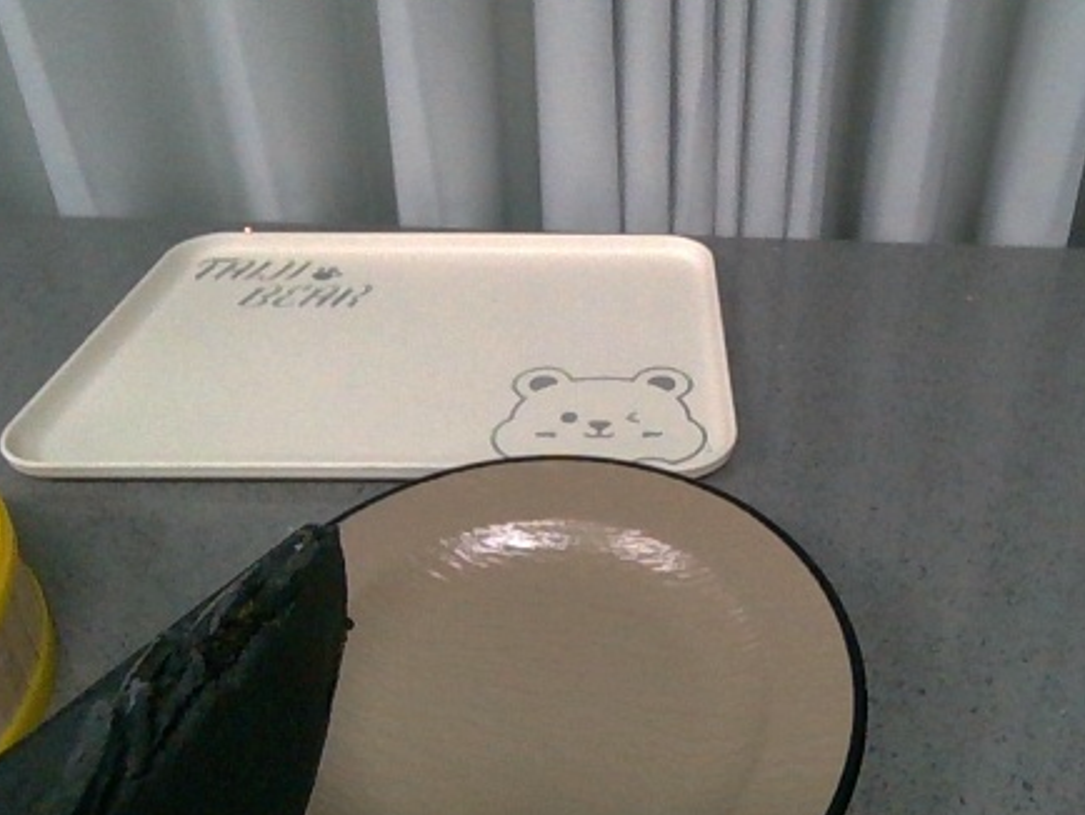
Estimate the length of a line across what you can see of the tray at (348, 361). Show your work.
Actual size ≈ 37.9 cm
Edges: (73, 355), (726, 355)
Size in pixels = 726 - 73 = 653 px
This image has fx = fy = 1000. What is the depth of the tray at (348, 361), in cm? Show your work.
Distance = focal length · actual size / size in pixels = 1000 · 37.9 / 653 = 58.0 cm
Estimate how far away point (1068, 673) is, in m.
0.391
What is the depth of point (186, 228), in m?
0.759
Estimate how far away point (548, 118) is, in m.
0.703
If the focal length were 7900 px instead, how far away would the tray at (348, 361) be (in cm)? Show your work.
Distance = focal length · actual size / size in pixels = 7900 · 37.9 / 653 = 458.5 cm
